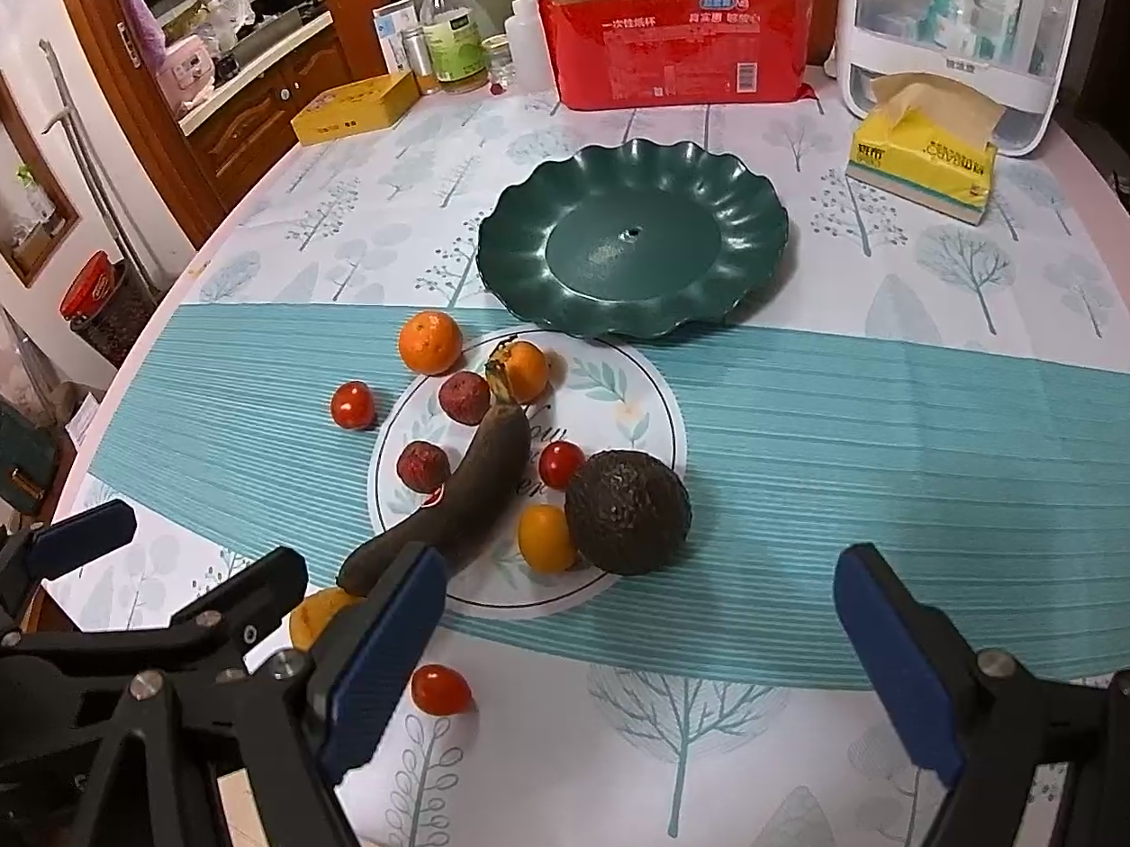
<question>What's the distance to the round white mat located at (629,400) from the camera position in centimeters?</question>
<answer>Approximately 33.9 cm.</answer>
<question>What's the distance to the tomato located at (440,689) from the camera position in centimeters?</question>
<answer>Approximately 22.8 cm.</answer>
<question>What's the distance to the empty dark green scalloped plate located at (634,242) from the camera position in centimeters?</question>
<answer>Approximately 41.4 cm.</answer>
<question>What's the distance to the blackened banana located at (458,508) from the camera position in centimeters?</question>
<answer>Approximately 27.3 cm.</answer>
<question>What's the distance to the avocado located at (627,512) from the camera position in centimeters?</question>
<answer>Approximately 24.3 cm.</answer>
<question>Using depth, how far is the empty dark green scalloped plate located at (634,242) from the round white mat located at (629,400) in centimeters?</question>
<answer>Approximately 14.2 cm.</answer>
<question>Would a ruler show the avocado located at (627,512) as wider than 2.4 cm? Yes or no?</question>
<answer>Yes.</answer>
